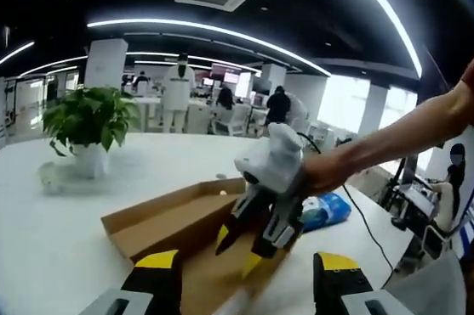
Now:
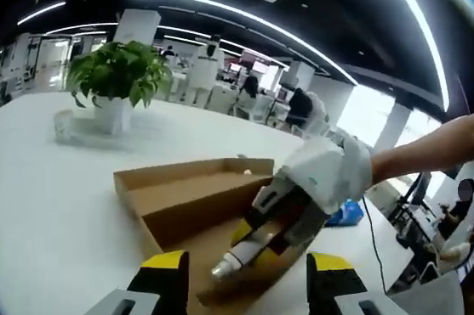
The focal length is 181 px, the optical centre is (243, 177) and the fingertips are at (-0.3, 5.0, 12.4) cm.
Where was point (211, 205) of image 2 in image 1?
[194, 231]
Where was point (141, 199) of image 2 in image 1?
[127, 239]
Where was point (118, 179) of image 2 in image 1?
[105, 223]
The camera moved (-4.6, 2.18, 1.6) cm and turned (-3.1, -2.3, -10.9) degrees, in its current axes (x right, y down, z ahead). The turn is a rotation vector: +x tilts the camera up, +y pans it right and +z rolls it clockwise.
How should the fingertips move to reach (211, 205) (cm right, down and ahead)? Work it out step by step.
In image 1: (194, 231)
Lens distortion: too large to triangulate
Depth: about 28.0 cm
Right of the camera = (x - centre x) * depth / focal length = (211 - 243) * 28.0 / 181 = -5.0 cm
Down from the camera = (y - centre y) * depth / focal length = (205 - 177) * 28.0 / 181 = 4.3 cm
Offset = (right, down, depth) - fingertips = (-5.0, 4.3, 28.0) - (-0.3, 5.0, 12.4) = (-4.7, -0.7, 15.6) cm
If I closed now, would that point be between the fingertips? no
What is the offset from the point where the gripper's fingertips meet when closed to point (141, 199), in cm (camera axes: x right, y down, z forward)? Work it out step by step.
In image 1: (127, 239)
Lens distortion: too large to triangulate
Depth: about 24.7 cm
Right of the camera: about -15.7 cm
Down from the camera: about 3.5 cm
Offset = (right, down, depth) - fingertips = (-15.7, 3.5, 24.7) - (-0.3, 5.0, 12.4) = (-15.4, -1.5, 12.3) cm
If I closed now, would that point be between the fingertips? no
